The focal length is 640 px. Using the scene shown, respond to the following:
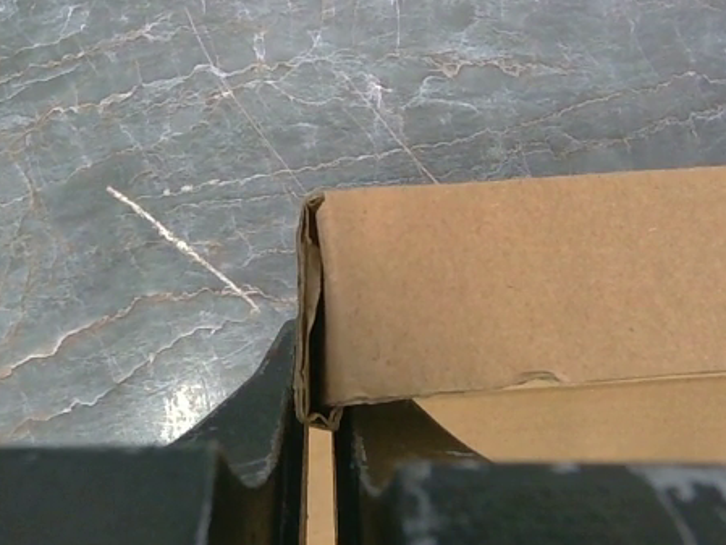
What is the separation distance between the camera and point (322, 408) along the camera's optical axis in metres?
0.090

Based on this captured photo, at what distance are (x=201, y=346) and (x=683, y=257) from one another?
0.531 ft

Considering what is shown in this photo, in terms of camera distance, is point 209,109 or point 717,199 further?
point 209,109

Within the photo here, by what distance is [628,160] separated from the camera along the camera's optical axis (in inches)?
9.17

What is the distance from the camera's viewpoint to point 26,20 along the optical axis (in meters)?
0.227

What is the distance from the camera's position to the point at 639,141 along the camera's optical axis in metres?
0.234

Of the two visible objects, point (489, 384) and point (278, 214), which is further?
point (278, 214)

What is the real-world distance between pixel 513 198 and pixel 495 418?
0.135 m

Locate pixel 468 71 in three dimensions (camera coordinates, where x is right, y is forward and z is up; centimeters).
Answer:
(3.9, 23.4, 7.4)

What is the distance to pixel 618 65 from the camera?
0.238 meters

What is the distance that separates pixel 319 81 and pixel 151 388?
4.87 inches

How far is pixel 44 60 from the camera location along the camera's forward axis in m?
0.225

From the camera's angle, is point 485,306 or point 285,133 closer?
point 485,306

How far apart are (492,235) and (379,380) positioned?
0.025m

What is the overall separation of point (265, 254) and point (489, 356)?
0.481 ft

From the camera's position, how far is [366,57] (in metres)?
0.233

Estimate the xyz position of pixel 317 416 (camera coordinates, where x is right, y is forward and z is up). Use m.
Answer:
(-0.007, 0.091, -0.021)

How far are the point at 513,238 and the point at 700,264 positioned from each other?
0.99 inches

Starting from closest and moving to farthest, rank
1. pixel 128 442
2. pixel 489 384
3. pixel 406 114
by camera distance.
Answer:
1. pixel 489 384
2. pixel 128 442
3. pixel 406 114

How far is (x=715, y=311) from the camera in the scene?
0.279 ft

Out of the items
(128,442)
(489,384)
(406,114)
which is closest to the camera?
(489,384)

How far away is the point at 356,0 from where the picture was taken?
23.6 centimetres

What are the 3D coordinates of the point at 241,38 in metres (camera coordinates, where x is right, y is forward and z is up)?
(-0.045, 0.231, 0.087)
